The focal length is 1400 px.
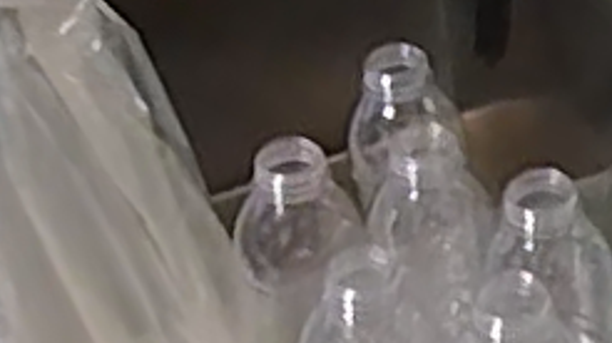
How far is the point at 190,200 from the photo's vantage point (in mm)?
779

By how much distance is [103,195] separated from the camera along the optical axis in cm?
82.1

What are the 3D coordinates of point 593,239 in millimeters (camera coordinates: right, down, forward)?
(121, 29, 583)

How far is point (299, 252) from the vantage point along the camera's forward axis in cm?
62.2

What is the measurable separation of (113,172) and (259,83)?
0.555 metres

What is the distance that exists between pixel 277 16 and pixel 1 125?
0.496 m

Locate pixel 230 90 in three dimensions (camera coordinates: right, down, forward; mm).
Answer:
(-72, -78, 1360)

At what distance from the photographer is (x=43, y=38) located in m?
0.912

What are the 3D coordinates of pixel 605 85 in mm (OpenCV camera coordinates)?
(243, -70, 1121)

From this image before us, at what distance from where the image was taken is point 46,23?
2.986 feet

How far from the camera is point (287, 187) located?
60.6cm

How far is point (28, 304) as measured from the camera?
832 mm

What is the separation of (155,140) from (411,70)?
0.221 m

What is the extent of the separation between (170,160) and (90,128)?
2.32 inches

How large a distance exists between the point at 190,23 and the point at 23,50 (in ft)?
1.424

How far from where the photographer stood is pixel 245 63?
1.356 m

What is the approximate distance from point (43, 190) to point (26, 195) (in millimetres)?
16

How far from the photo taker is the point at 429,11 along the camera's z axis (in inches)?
53.79
